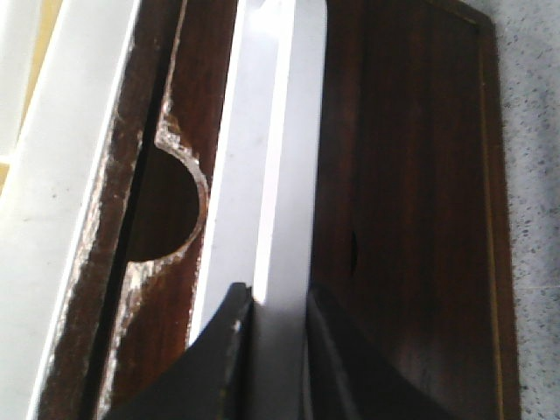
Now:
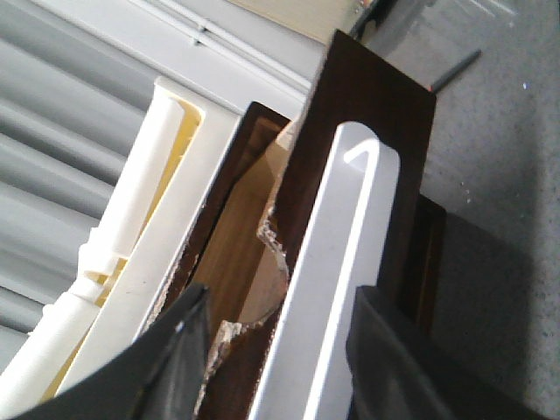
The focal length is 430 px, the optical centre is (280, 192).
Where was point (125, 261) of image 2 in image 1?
[7, 167]
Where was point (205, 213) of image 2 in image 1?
[135, 63]
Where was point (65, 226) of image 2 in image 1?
out of view
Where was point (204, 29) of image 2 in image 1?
out of view
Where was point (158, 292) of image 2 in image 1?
[85, 208]
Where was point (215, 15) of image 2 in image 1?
out of view
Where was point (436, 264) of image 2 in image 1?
[493, 94]
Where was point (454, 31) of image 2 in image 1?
out of view
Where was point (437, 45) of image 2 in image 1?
out of view
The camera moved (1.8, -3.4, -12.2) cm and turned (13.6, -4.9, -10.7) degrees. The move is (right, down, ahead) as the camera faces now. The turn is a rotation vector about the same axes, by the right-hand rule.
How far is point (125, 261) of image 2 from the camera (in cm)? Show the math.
Same point in image 1: (7, 167)
Lens distortion: small
Corrected for the turn = (7, 167) rotated by (-13.6, 4.9, 10.7) degrees = (55, 223)
Parallax in x = 55 - 125 = -70 px
Pixels from centre = 55 - 280 = -225 px
Depth = (focal length × move right - pixels from centre × move ahead) / parallax = (430 × 1.8 - (-225) × (-12.2)) / (-70) = (774 - 2745) / (-70) = -1971 / (-70) = 28.2 cm
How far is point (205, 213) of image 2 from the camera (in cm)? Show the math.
Same point in image 1: (135, 63)
Lens distortion: small
Corrected for the turn = (135, 63) rotated by (-13.6, 4.9, 10.7) degrees = (196, 150)
Parallax in y = 150 - 213 = -63 px
Pixels from centre = 150 - 192 = -42 px
Depth = (focal length × move down - pixels from centre × move ahead) / parallax = (430 × (-3.4) - (-42) × (-12.2)) / (-63) = (-1462 - 512.4) / (-63) = -1974.4 / (-63) = 31.3 cm
